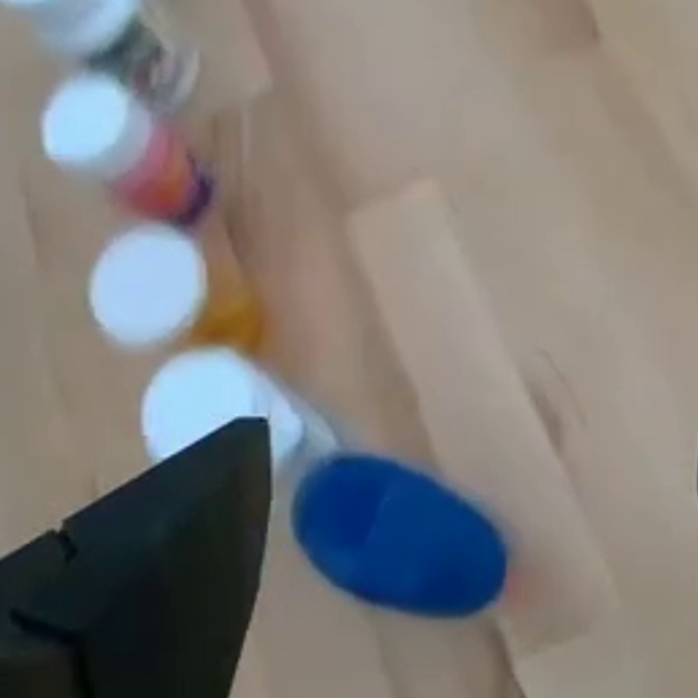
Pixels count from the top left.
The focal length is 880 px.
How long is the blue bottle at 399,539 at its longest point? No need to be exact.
0.07 meters.

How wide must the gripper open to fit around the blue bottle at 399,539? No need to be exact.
0.04 meters.

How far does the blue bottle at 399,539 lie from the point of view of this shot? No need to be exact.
0.25 meters.

